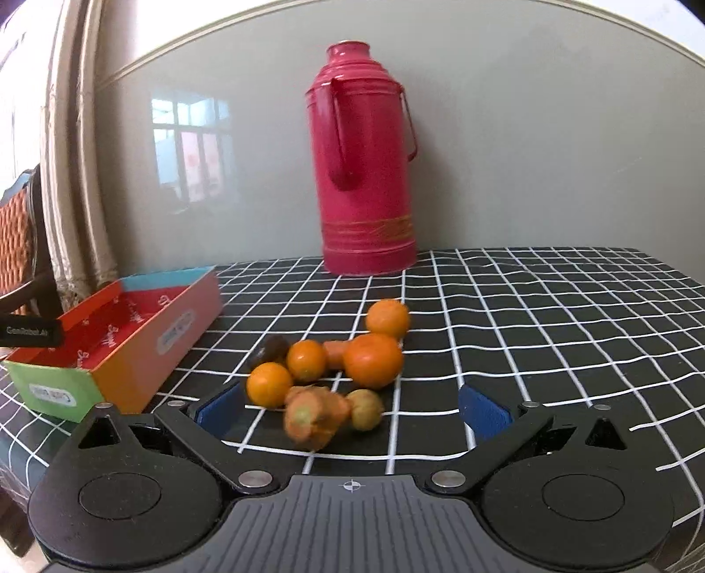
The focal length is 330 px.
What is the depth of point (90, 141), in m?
0.52
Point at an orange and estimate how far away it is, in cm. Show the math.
Location: (373, 359)
Endpoints: (343, 361), (402, 361)
Apparent size = 402 - 343 = 59 px
True size ≈ 4.1 cm
Distance = focal length * true size / apparent size = 330 * 4.1 / 59 = 22.9 cm
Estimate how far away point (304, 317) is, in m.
0.36
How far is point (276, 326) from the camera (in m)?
0.34
